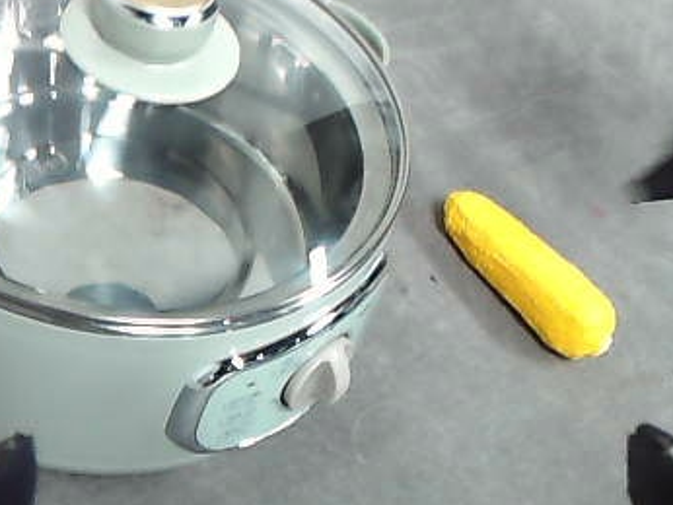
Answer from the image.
What's the camera depth reading for the spot at pixel (x=520, y=33)?
approx. 73.8 centimetres
Between the spot at pixel (x=615, y=311) and the spot at pixel (x=471, y=179), what's the distance?
approx. 13.1 centimetres
Distance of the spot at pixel (x=615, y=311) from the lens?
approx. 57.3 centimetres
The spot at pixel (x=617, y=193) is it farther from camera than the spot at pixel (x=594, y=404)?
yes
Give me the depth of the spot at pixel (x=471, y=179).
approx. 61.3 centimetres
Please give distance of the spot at pixel (x=617, y=193) from the spot at pixel (x=594, y=404).
approx. 19.0 centimetres
